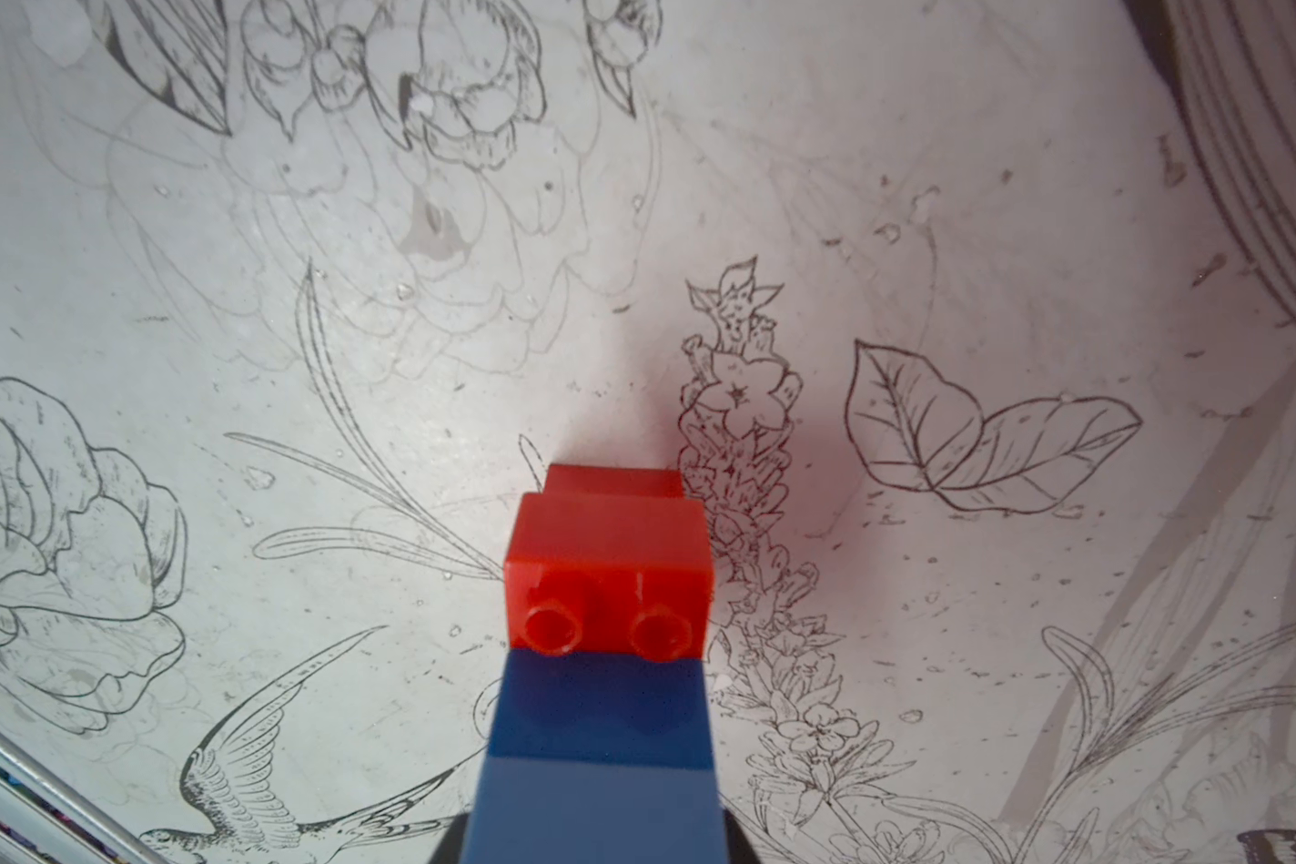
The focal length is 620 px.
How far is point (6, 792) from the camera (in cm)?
23.1
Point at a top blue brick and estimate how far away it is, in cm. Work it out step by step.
Position in the image: (602, 708)
Endpoints: (497, 702), (707, 715)
Size in the image = √((707 - 497)² + (715 - 702)²) = 210 px
Physical size ≈ 3.1 cm
Distance = focal length × physical size / size in the image = 620 × 3.1 / 210 = 9.2 cm
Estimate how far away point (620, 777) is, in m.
0.081
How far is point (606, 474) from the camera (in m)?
0.145
